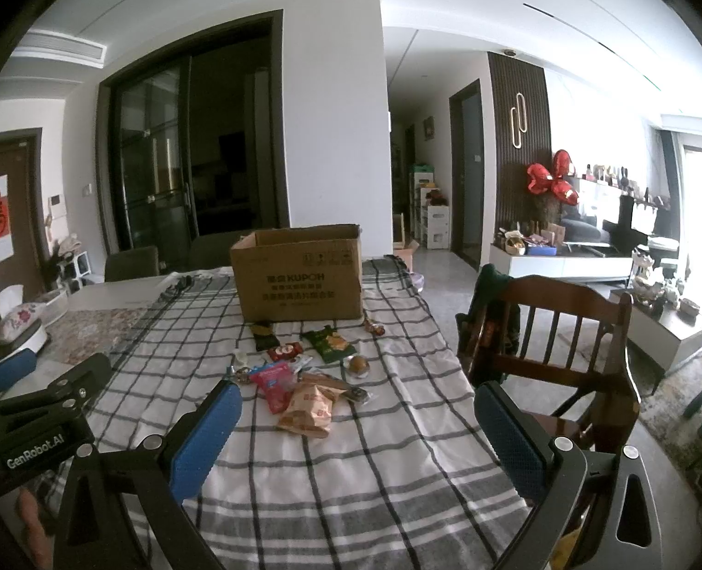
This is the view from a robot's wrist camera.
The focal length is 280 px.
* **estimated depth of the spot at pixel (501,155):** 2.1 m.
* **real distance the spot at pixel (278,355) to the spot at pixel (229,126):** 1.8 m.
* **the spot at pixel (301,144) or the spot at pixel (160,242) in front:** The spot at pixel (301,144).
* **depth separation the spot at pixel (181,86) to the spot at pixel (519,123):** 0.6 m.
